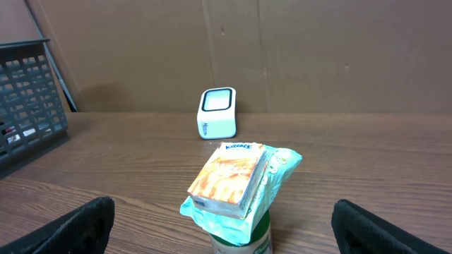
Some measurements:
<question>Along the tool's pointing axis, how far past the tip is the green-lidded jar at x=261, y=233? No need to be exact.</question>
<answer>It's 8 cm.</answer>
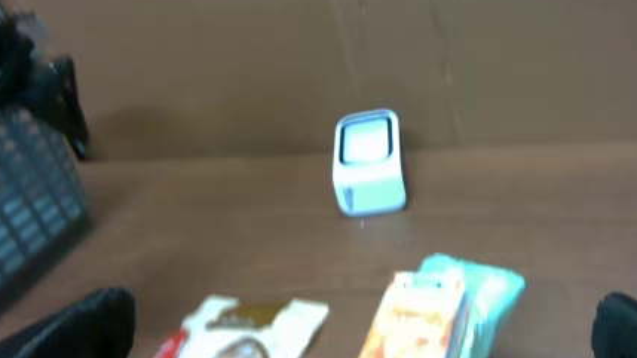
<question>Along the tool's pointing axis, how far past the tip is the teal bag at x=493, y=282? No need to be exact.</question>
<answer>It's 19 cm.</answer>
